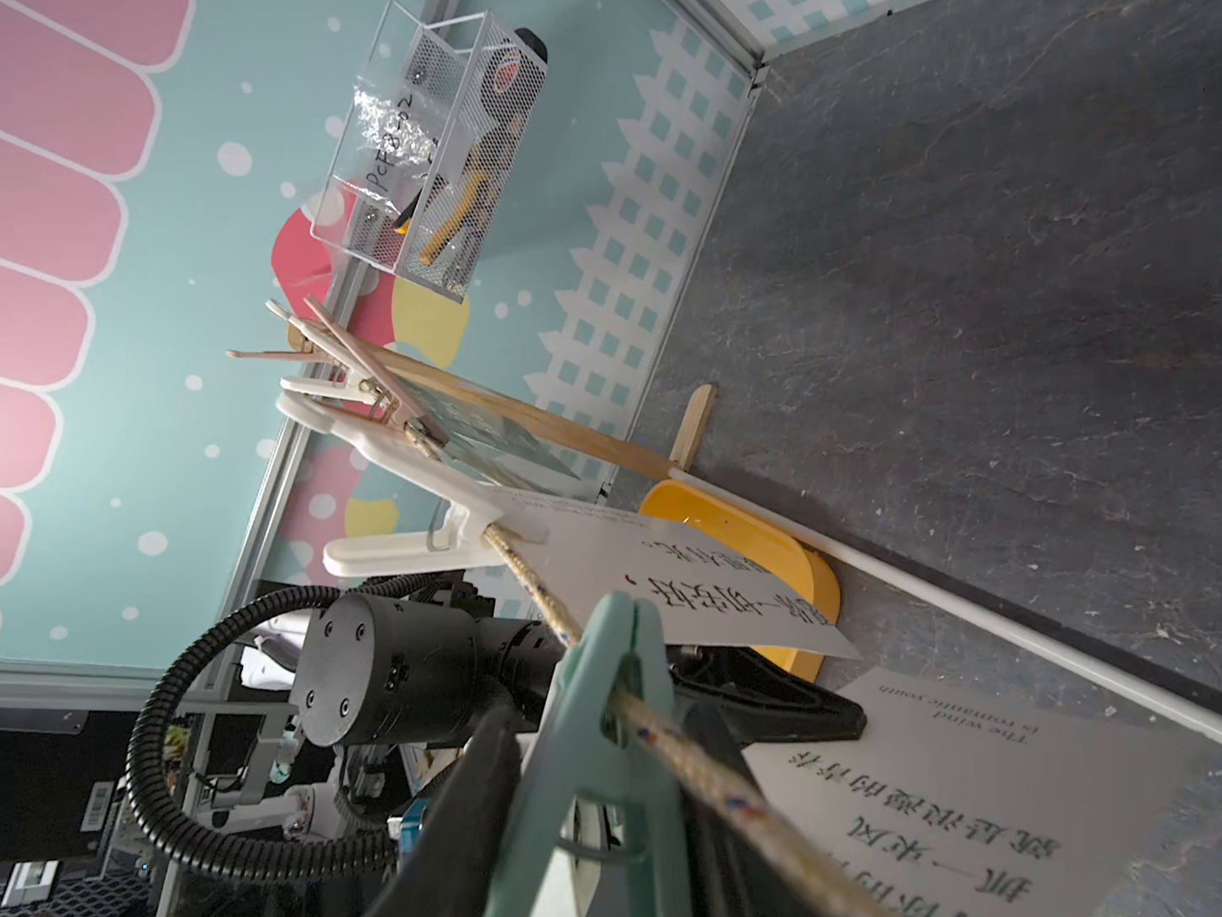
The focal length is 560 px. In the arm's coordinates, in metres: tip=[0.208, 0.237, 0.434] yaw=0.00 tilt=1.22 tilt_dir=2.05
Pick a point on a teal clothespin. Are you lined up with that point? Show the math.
Teal clothespin: at (592, 765)
Going straight down, the gripper lands at: (1182, 778)
Gap right in the picture ≈ 0.011 m (measured parallel to the ground, though from here the point appears left of the landing spot)
Gap up in the picture ≈ -0.001 m
Picture right, in the arm's axes = (cos(yaw), sin(yaw)) = (cos(0.00), sin(0.00)) = (1.000, 0.000)
Picture up, in the arm's axes = (-sin(yaw), cos(yaw)) = (0.000, 1.000)
Move = gap right · picture right + gap up · picture up = 0.011 · (1.000, 0.000) + (-0.001) · (0.000, 1.000) = (0.011, -0.001) m
New position = tip + move = (0.208, 0.237) + (0.011, -0.001) = (0.219, 0.236) m
Distance to move = √(0.011² + (-0.001)²) = 0.011 m
Lined up (within 0.02 m)? 0.011 < 0.02, so yes
